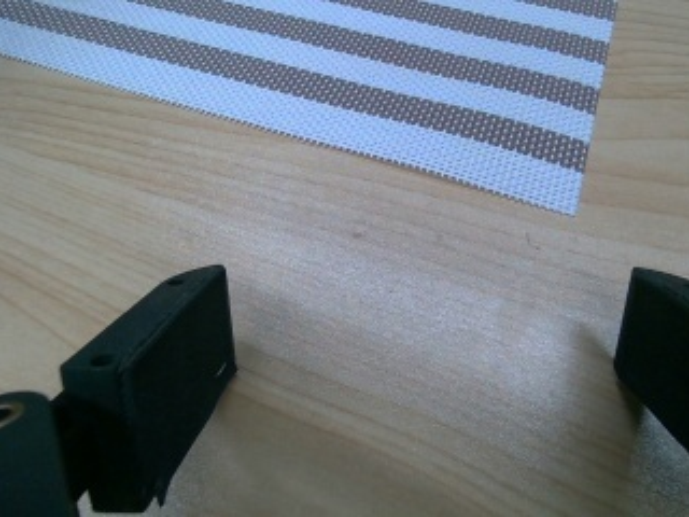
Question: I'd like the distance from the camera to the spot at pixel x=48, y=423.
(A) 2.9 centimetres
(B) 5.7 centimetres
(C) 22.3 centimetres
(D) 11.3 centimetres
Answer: B

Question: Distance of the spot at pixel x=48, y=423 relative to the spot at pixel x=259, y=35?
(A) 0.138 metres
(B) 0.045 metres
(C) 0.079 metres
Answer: A

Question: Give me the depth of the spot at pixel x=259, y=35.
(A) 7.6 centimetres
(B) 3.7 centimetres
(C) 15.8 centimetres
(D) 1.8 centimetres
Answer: C

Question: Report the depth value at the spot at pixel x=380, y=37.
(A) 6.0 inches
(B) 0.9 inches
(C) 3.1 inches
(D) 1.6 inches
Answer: A

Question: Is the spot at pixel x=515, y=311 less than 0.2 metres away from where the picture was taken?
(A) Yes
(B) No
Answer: A

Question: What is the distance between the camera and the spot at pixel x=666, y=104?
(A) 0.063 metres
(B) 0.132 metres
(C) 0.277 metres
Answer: B

